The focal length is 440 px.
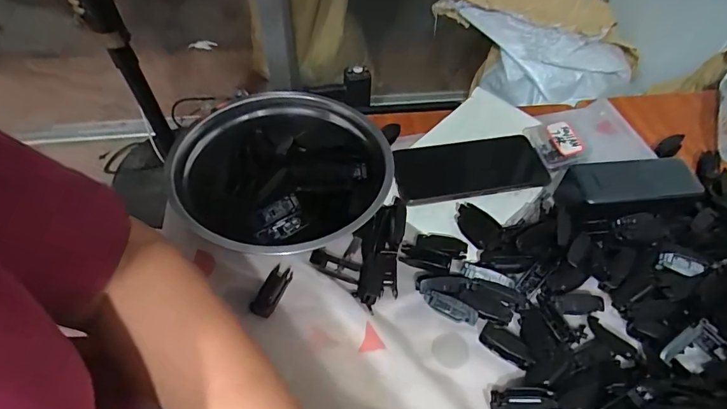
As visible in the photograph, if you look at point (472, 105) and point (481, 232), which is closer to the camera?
point (481, 232)

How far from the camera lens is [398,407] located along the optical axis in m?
0.340

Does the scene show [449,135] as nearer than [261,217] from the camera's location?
No

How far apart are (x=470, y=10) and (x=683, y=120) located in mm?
651

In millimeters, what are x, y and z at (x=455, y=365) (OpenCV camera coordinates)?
(77, 134, 361)

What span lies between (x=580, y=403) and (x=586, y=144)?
0.277m

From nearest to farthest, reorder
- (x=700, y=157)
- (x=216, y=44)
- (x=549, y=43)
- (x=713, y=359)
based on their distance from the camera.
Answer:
(x=713, y=359) → (x=700, y=157) → (x=549, y=43) → (x=216, y=44)

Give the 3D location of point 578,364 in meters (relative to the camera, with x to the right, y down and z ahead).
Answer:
(0.177, 0.132, 0.352)

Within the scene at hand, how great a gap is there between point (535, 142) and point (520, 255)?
6.84 inches

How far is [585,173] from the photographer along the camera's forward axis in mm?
442

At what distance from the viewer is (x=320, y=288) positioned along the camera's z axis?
15.76 inches

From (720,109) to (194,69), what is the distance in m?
1.617

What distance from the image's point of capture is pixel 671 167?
428 millimetres

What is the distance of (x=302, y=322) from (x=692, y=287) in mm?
354

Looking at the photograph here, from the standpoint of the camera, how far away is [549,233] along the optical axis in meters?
0.408

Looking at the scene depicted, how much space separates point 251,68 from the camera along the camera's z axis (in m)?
1.562

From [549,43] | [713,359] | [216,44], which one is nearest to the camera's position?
[713,359]

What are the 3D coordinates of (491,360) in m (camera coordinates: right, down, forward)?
(0.108, 0.132, 0.367)

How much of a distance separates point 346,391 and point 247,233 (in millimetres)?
161

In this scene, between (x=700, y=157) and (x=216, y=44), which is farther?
(x=216, y=44)

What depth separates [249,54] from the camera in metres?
1.534

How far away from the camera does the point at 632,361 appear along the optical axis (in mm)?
352

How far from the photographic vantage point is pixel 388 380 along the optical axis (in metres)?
0.352
